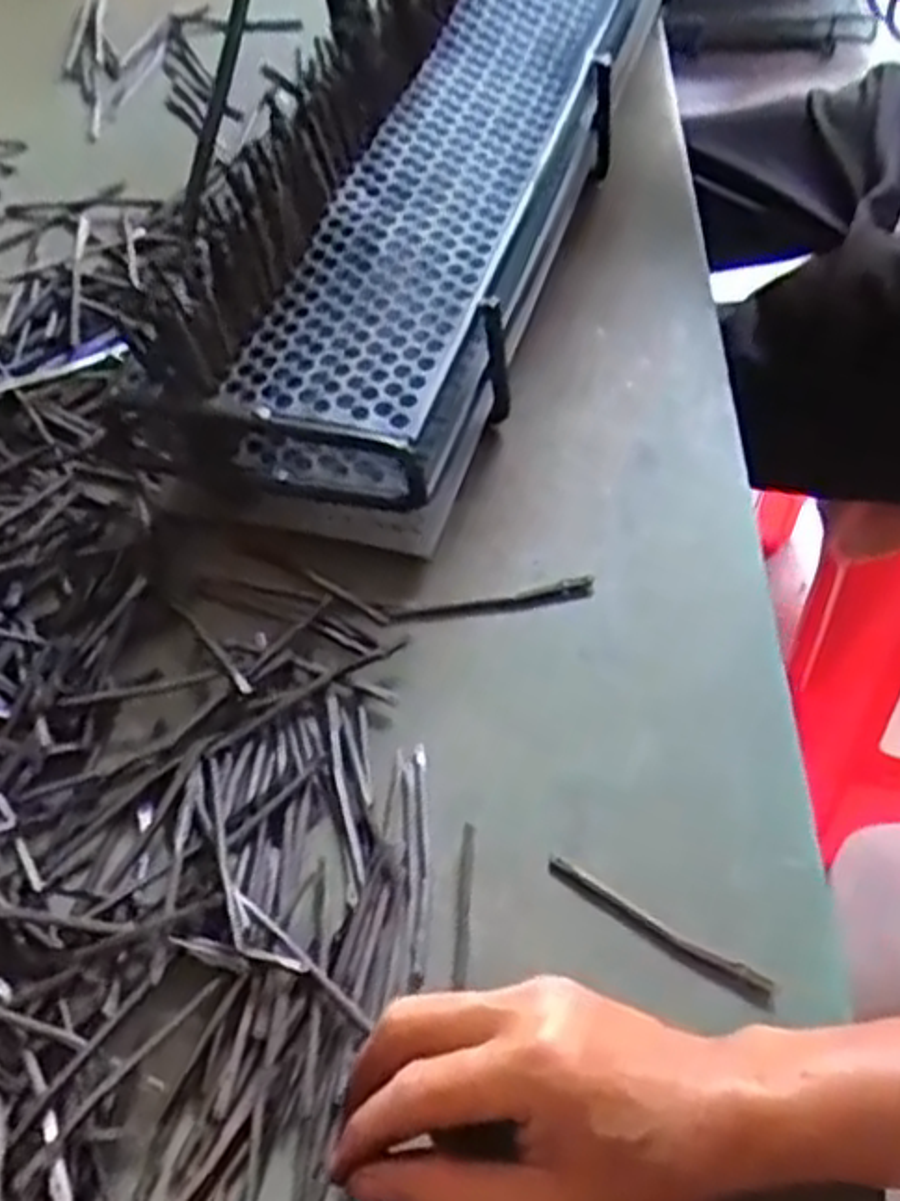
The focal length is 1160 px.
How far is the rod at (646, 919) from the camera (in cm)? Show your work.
Endpoints: (548, 864), (772, 995)
Physical size ≈ 9.8 cm
Apparent size = sqrt((772 - 548)^2 + (995 - 864)^2) = 259 px
Depth = focal length * physical size / apparent size = 1160 * 9.8 / 259 = 43.9 cm
